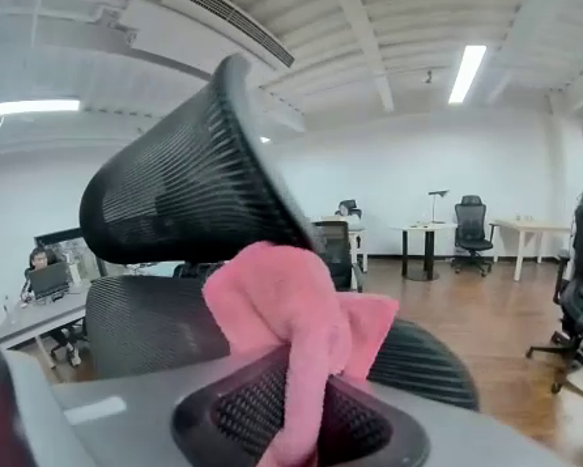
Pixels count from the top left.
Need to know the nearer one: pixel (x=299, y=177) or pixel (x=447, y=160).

pixel (x=447, y=160)

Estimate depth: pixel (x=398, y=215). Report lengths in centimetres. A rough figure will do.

306 centimeters

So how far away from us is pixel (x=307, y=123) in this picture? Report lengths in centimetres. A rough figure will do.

381 centimeters

